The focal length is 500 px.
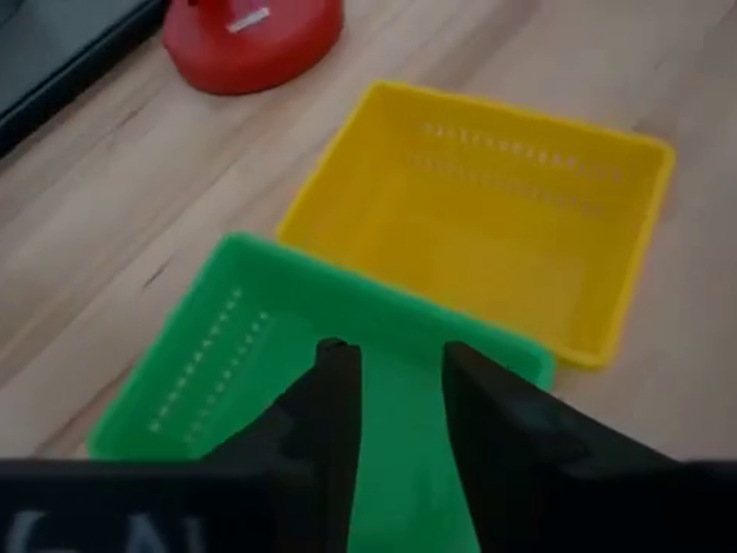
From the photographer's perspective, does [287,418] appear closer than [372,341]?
Yes

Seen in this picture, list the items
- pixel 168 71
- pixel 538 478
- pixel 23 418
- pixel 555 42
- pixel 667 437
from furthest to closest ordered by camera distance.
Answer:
pixel 168 71 → pixel 555 42 → pixel 23 418 → pixel 667 437 → pixel 538 478

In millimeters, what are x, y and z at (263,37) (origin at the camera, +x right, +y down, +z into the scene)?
(-80, -181, 377)

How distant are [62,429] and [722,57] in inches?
18.92

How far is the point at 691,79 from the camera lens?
0.33 metres

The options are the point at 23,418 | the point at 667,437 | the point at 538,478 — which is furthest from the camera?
the point at 23,418

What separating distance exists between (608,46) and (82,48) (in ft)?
1.39

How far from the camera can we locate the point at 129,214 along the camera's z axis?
0.35 m

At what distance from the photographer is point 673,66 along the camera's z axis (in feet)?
1.11

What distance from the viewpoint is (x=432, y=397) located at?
0.830ft

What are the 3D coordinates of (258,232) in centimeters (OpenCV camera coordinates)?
(-7.2, -2.9, 32.7)

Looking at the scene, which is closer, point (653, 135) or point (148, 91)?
point (653, 135)

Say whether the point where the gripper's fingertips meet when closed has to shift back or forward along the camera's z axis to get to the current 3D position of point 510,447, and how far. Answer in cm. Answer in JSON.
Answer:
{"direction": "back", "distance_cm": 3.8}

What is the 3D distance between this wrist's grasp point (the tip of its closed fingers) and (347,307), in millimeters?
130

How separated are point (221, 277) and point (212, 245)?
0.315 feet

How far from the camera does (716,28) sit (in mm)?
347

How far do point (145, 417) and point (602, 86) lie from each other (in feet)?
1.13

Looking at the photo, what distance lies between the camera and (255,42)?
1.236 feet

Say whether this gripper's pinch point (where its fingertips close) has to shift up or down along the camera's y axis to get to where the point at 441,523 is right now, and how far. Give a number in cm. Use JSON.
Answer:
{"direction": "down", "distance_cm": 9.3}

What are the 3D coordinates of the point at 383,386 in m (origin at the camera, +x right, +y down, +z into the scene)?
(0.007, 0.057, 0.259)

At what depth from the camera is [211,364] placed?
0.26 meters

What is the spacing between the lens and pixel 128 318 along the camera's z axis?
0.31 metres

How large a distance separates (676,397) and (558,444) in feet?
0.73

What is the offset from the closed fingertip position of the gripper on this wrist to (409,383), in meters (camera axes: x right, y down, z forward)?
(0.012, 0.035, 0.148)

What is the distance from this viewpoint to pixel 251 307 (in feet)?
0.87

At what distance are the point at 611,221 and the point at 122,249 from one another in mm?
309

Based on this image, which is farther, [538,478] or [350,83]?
[350,83]
